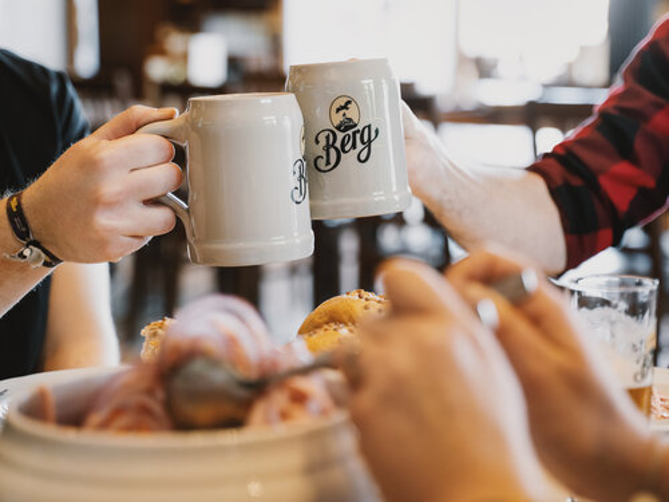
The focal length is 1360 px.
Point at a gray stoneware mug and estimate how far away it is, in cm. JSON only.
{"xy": [242, 178], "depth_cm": 110.5}
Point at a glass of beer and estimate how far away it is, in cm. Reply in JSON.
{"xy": [622, 327], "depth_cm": 108.8}
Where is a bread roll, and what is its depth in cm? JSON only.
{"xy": [340, 319], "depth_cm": 111.9}
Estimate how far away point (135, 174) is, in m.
1.140
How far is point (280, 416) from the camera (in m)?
0.796
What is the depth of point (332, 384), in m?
0.822
